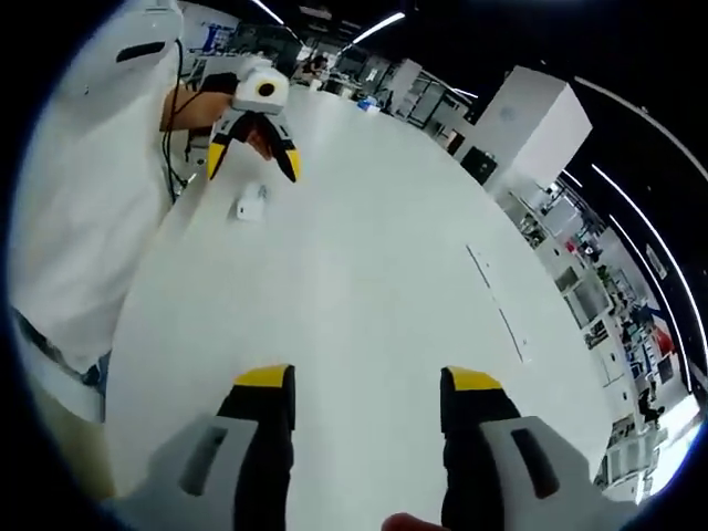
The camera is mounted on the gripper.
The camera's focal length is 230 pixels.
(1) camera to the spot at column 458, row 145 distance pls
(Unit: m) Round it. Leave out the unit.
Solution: 3.17
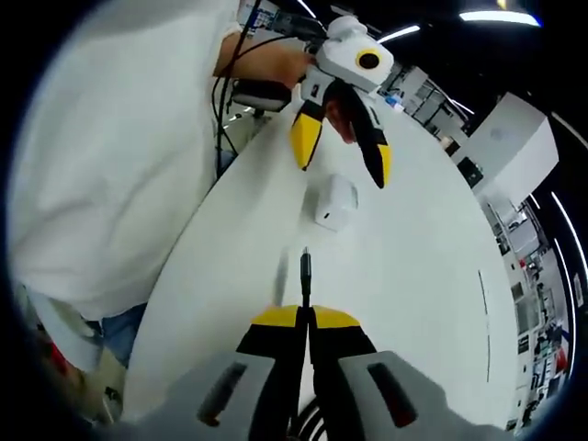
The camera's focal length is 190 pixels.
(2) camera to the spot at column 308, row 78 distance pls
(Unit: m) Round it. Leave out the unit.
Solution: 0.17
